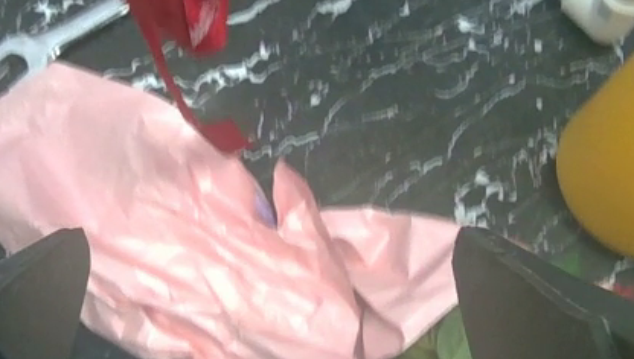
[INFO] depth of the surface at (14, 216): 15.2 in.
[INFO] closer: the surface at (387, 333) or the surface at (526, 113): The surface at (387, 333).
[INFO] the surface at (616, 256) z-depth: 17.7 in.
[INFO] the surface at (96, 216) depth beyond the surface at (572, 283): 11.3 in.
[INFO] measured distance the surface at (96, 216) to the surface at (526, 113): 12.1 in.
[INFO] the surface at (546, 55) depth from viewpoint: 19.7 in.
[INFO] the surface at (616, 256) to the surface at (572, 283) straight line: 14.9 in.
